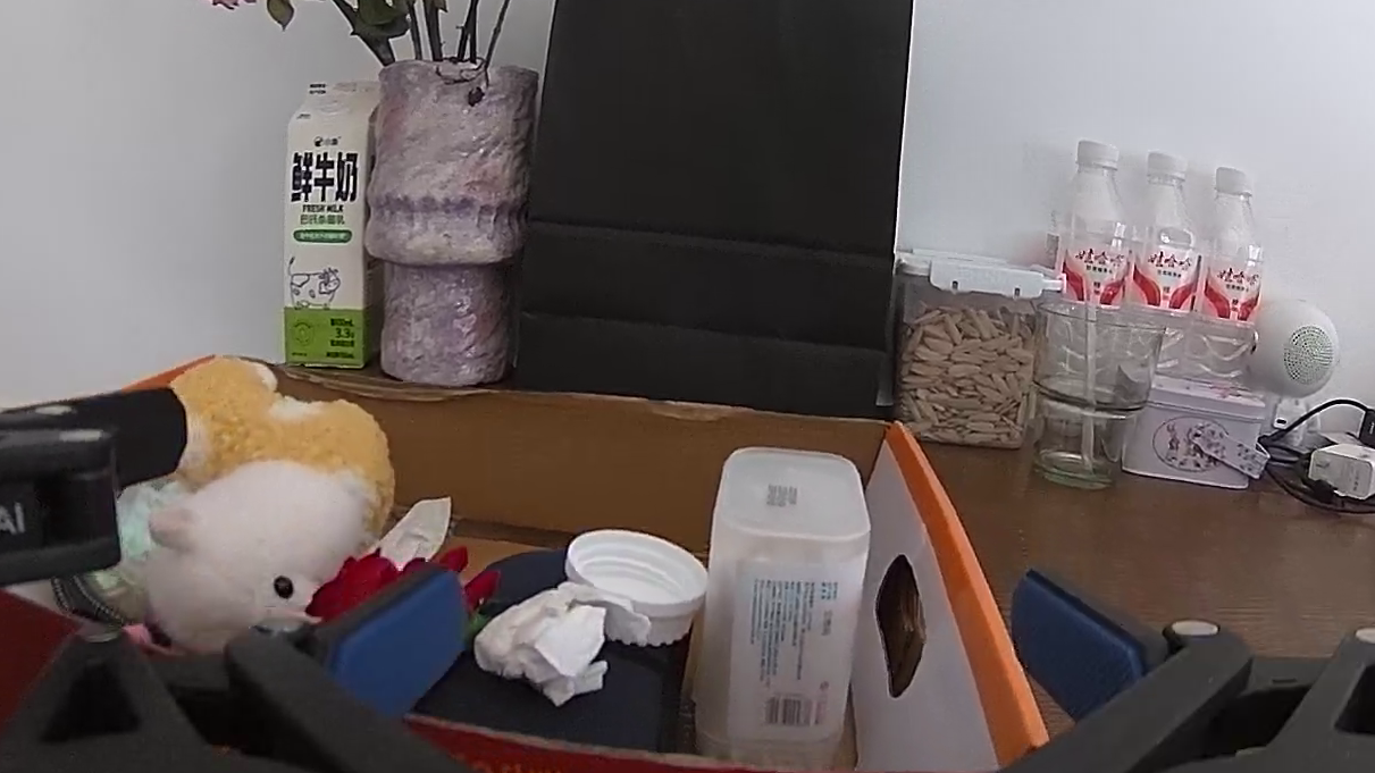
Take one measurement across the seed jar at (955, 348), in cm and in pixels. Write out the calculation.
True size ~ 9.5 cm
Edge pixels: (898, 341), (1036, 359)
Apparent size = sqrt((1036 - 898)**2 + (359 - 341)**2) = 139 px
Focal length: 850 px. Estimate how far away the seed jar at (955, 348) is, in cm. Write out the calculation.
Distance from the camera = focal length * true size / apparent size = 850 * 9.5 / 139 = 58.1 cm
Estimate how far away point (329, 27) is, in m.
0.662
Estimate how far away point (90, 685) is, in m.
0.064
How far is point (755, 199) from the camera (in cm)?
54.4
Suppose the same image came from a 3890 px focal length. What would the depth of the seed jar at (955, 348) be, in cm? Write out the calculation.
Distance from the camera = focal length * true size / apparent size = 3890 * 9.5 / 139 = 265.9 cm
